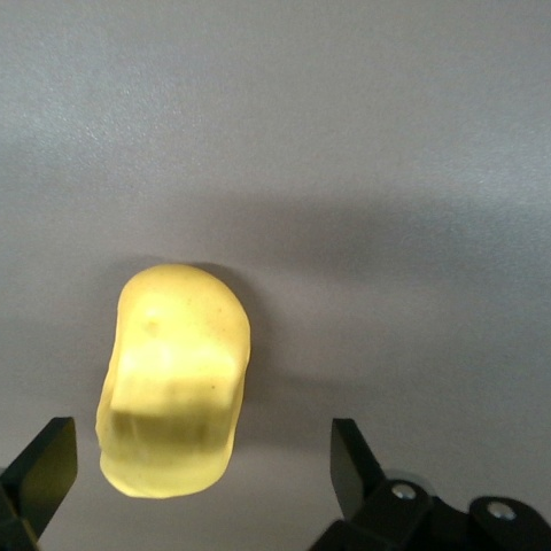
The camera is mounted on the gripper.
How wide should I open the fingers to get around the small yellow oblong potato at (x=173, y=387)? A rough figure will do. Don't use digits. Five centimetres
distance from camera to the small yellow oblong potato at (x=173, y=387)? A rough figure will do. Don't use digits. Sixteen centimetres
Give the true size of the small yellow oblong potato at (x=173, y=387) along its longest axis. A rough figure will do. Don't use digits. Nine centimetres
